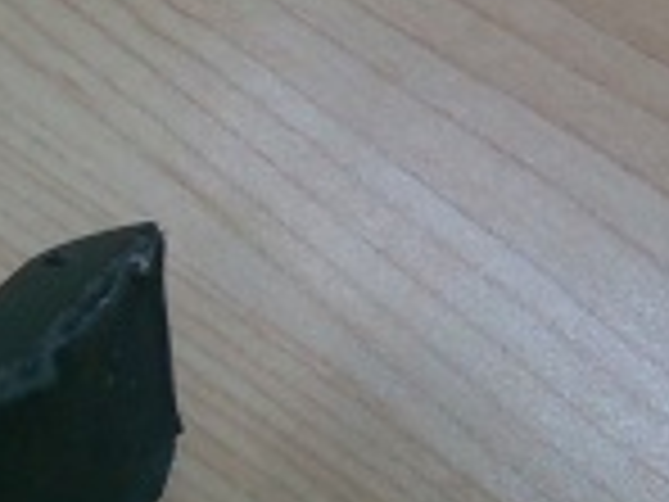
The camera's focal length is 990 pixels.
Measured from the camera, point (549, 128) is 5.1 inches away.
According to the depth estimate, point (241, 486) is 4.6 inches from the camera.
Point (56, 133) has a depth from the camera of 5.6 inches.
